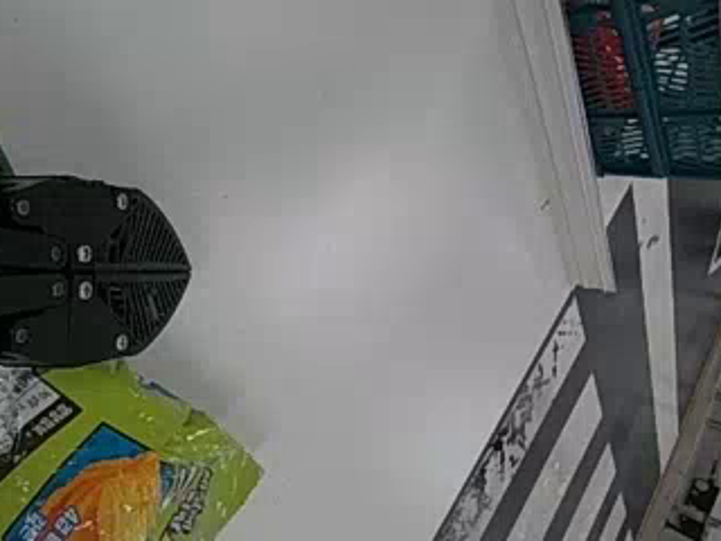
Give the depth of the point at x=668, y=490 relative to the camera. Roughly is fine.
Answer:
5437 mm.
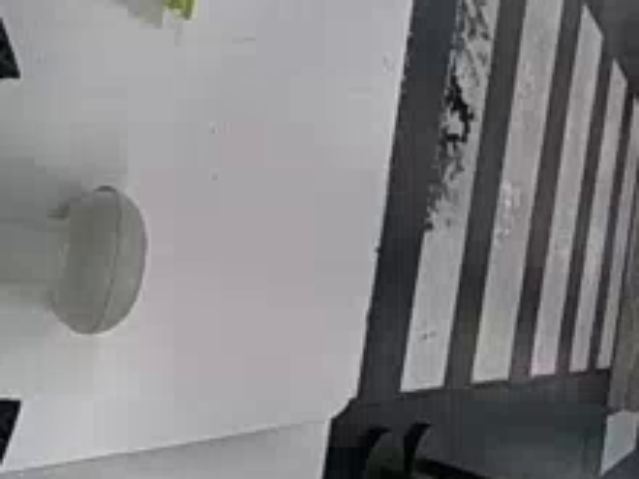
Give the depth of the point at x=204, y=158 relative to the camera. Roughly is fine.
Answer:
400 mm.
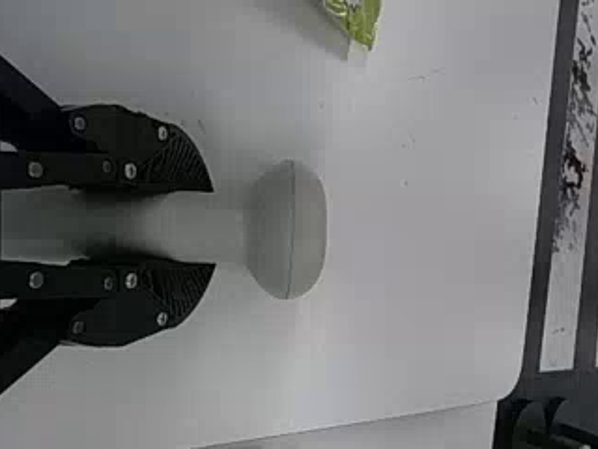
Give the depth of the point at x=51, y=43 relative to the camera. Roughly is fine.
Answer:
191 mm.
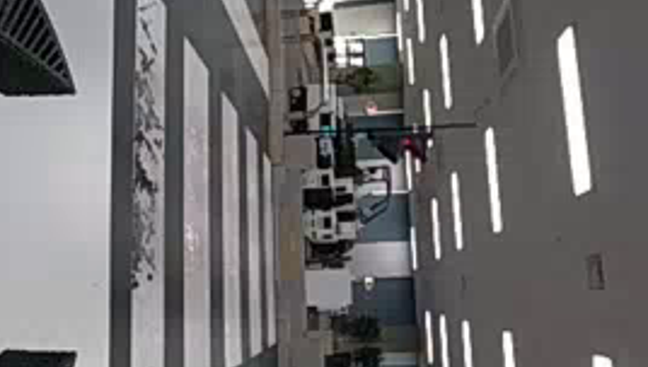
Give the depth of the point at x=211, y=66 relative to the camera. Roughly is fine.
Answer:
4041 mm.
